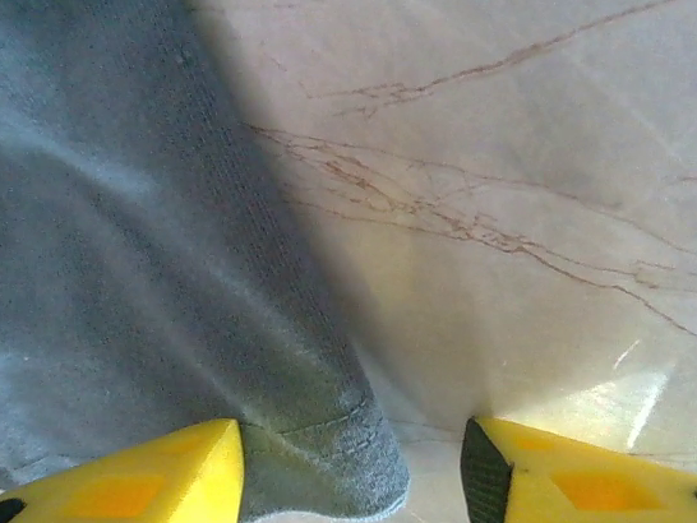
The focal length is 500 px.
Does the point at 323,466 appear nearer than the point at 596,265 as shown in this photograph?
No

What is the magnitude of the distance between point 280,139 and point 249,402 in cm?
4.5

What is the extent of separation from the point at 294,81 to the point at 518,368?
0.054 m

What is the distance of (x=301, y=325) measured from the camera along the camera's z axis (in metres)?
0.077

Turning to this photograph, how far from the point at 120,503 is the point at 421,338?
49 millimetres

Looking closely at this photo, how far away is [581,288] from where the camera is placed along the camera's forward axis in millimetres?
68

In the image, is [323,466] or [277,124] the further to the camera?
[323,466]

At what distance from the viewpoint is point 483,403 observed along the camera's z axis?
8.5cm

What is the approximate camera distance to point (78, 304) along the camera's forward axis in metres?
0.089

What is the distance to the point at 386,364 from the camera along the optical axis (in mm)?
87

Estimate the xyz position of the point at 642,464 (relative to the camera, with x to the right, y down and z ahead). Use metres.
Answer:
(0.041, 0.028, 0.070)

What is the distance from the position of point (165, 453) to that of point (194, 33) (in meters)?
0.060

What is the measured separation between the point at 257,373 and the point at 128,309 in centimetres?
2.5

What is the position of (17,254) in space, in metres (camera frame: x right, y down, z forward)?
(-0.058, -0.001, 0.087)

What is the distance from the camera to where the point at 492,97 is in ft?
0.189

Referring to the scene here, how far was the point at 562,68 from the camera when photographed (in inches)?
2.12

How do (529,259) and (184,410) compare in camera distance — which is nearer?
(529,259)

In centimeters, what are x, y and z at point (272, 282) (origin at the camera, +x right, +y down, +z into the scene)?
(-1.1, 0.3, 7.4)

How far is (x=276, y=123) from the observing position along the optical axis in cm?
6.8

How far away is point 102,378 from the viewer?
0.097 m
